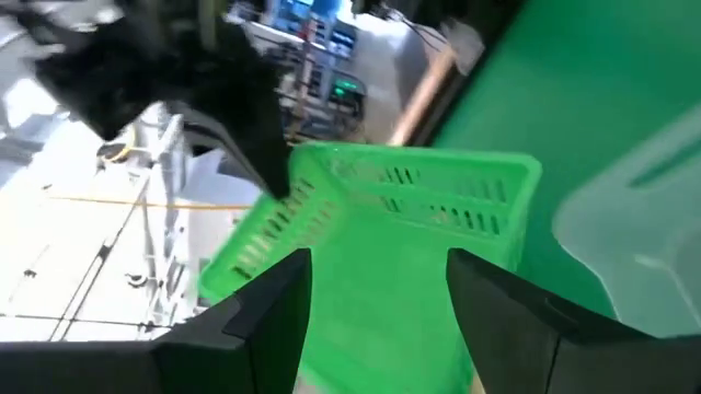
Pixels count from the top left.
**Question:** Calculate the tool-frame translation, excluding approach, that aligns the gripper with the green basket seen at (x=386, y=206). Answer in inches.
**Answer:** Right by 0.5 in, down by 1.2 in.

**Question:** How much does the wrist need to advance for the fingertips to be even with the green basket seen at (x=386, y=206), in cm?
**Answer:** Around 13.0 cm.

